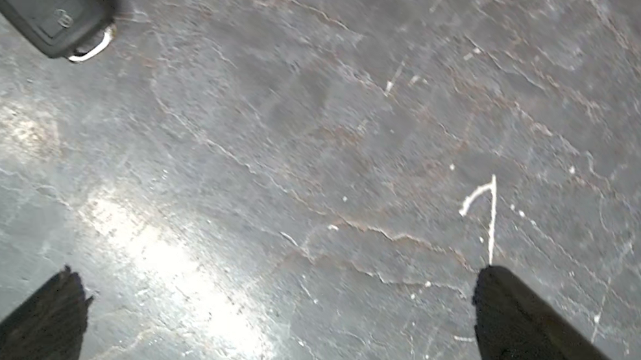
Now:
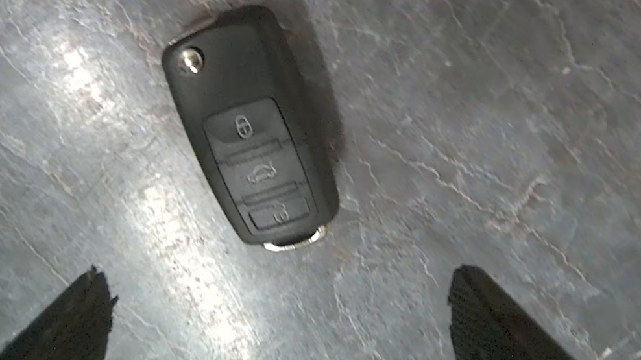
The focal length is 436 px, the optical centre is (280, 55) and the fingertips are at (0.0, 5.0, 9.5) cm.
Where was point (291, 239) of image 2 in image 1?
[83, 40]
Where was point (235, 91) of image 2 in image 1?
out of view
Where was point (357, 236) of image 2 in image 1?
[156, 43]
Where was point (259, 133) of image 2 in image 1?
out of view
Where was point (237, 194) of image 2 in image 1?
[22, 11]
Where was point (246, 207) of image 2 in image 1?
[33, 20]
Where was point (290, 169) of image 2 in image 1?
out of view
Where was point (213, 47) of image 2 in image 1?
out of view
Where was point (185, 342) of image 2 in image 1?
[46, 179]
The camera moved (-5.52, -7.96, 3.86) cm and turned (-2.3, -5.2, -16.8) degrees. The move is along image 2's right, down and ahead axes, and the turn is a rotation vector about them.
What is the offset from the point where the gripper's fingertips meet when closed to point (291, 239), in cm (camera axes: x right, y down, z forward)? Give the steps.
Same point in image 1: (83, 40)
Lens distortion: small
Without the rotation = (83, 40) rotated by (2.3, 5.2, 16.8) degrees = (142, -26)
Shift in y = -26 − 239 = -265 px
Pixels from centre = -26 − 55 = -81 px
Depth = (focal length × move down − pixels from centre × move ahead) / shift = (436 × (-7.96) − (-81) × 3.86) / (-265) = (-3470.56 − (-312.66)) / (-265) = -3157.9 / (-265) = 11.9 cm
Right of the camera ≈ 0.3 cm
Down from the camera ≈ 4.7 cm
From the fingertips = (right, down, depth) − fingertips = (0.3, 4.7, 11.9) − (0.0, 5.0, 9.5) = (0.3, -0.3, 2.4) cm
If I closed now, would that point be between the fingertips? no
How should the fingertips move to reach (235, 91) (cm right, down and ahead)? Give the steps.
Same point in image 1: out of view, so can't triangulate
Depth by eye ≈ 11.2 cm
Right of the camera = (x − centre x) × depth / focal length = (235 − 280) × 11.2 / 436 = -1.2 cm
Down from the camera = (y − centre y) × depth / focal length = (91 − 55) × 11.2 / 436 = 0.9 cm
From the fingertips = (right, down, depth) − fingertips = (-1.2, 0.9, 11.2) − (0.0, 5.0, 9.5) = (-1.2, -4.1, 1.7) cm
If I closed now, would that point be between the fingertips? no
